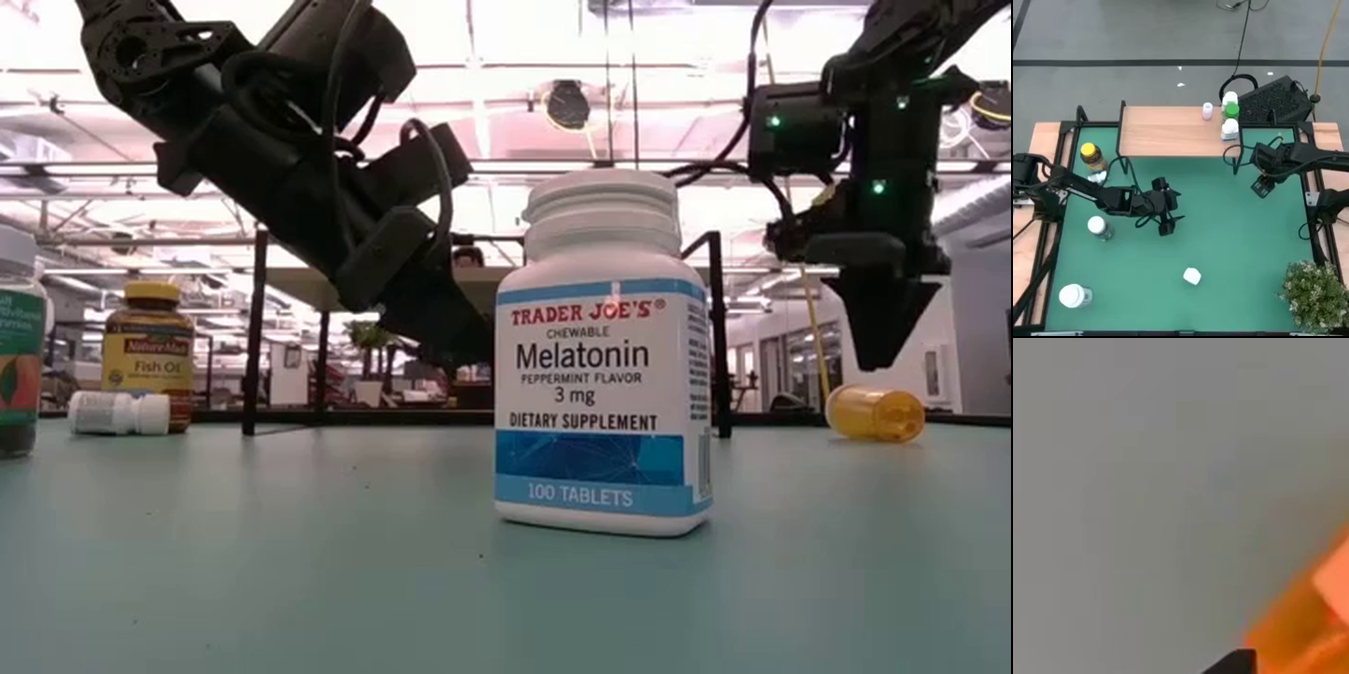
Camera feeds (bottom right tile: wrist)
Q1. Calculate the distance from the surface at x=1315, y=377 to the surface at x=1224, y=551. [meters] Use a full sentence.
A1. The 3D distance between the surface at x=1315, y=377 and the surface at x=1224, y=551 comes to 0.049 m.

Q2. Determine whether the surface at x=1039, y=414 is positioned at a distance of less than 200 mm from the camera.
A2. Yes

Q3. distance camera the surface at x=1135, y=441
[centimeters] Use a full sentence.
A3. The depth of the surface at x=1135, y=441 is 16.0 cm.

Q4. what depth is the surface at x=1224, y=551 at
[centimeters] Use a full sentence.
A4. The surface at x=1224, y=551 lies at roughly 16.0 cm from the camera.

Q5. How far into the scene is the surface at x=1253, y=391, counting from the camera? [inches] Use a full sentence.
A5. Along the camera's viewing axis, the surface at x=1253, y=391 is 6.1 in out.

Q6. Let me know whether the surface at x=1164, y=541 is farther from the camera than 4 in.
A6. Yes

